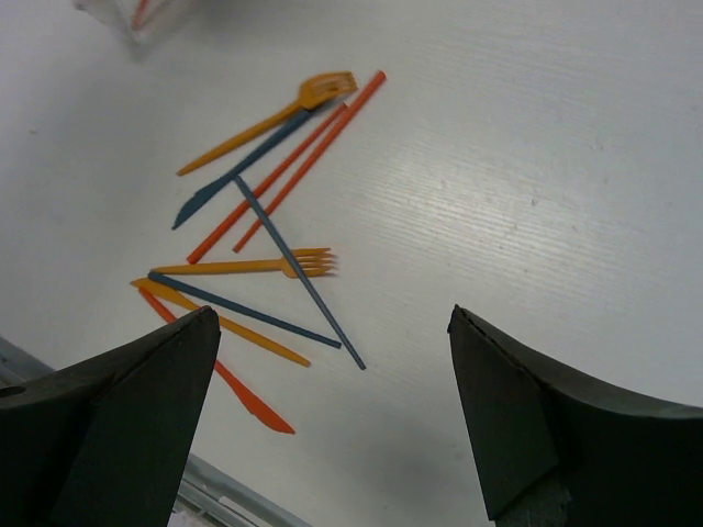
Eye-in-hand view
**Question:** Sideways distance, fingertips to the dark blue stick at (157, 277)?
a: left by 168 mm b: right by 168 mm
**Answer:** a

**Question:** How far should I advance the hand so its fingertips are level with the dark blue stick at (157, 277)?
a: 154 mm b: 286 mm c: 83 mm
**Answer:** a

